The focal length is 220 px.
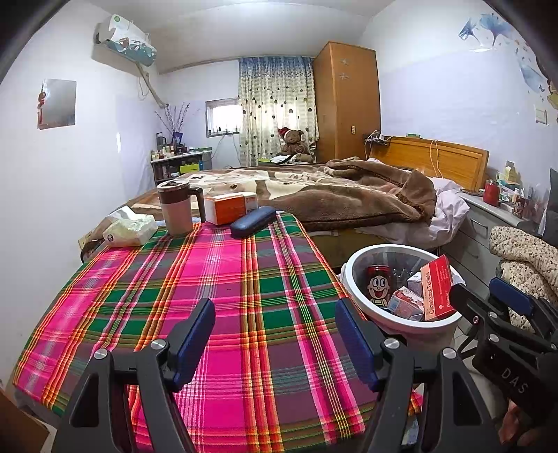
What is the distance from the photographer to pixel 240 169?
1926 mm

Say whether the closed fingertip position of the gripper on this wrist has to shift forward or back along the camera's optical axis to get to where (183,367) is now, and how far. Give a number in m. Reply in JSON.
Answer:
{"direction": "back", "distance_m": 0.065}

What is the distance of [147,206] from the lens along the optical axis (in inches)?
34.51

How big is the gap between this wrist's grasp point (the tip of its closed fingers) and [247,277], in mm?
221

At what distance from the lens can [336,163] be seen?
1554 millimetres

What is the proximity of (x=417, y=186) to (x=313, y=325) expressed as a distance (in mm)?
974

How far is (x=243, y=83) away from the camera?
218.1 centimetres

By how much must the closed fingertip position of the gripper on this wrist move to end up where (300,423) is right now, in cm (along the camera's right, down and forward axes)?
(2.2, 12.4, 0.9)

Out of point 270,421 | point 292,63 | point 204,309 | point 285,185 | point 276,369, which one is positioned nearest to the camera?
point 204,309

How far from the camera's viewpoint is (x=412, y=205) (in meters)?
0.814

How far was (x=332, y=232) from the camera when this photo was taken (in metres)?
0.794

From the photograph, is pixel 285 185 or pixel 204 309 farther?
pixel 285 185

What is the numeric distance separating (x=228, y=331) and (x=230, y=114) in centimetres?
293.1

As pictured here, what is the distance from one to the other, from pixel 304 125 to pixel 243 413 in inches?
115.58

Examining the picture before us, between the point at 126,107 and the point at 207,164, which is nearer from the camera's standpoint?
the point at 126,107

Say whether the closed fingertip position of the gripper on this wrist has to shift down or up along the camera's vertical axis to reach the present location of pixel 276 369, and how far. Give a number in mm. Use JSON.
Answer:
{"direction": "down", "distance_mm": 95}

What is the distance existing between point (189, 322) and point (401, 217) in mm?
837

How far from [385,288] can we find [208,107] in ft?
9.792

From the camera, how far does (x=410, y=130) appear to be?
141.2 centimetres

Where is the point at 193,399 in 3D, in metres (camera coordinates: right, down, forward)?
(-0.081, 0.152, 0.158)

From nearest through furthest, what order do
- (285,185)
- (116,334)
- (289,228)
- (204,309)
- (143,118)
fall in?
(204,309), (116,334), (289,228), (285,185), (143,118)

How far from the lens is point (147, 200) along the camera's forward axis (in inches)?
37.96

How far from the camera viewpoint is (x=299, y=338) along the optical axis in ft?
0.765

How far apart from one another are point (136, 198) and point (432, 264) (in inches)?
50.80

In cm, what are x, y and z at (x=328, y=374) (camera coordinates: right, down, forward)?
(5.3, 13.3, 18.6)

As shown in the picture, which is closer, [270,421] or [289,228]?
[270,421]

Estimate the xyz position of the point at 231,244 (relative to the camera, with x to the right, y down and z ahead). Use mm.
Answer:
(-97, 0, 456)
